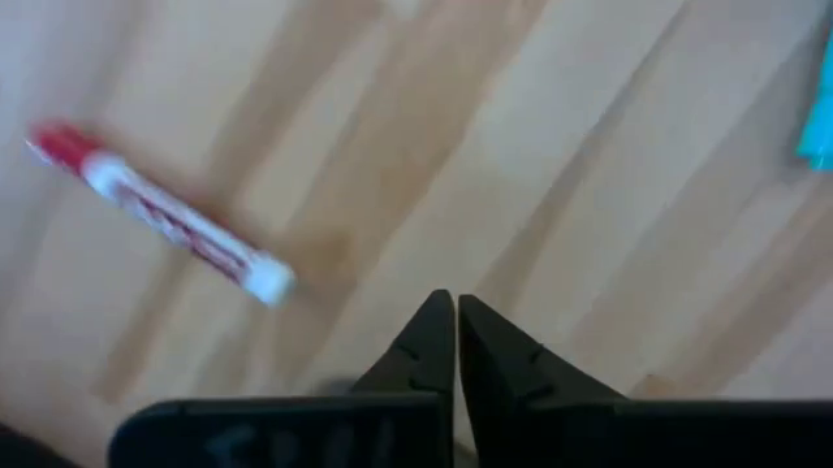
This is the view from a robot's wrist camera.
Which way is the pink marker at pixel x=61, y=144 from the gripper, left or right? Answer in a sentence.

Horizontally, the pink marker at pixel x=61, y=144 is offset from the gripper to the left.

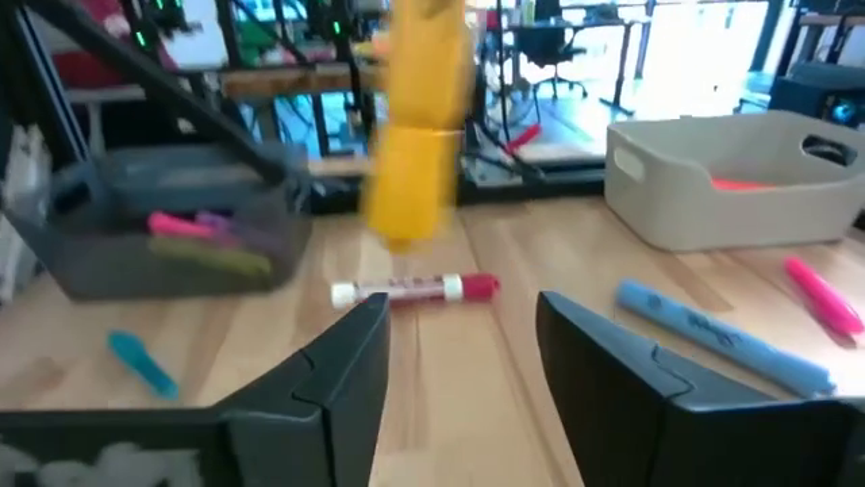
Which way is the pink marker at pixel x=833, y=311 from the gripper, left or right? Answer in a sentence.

Horizontally, the pink marker at pixel x=833, y=311 is offset from the gripper to the right.

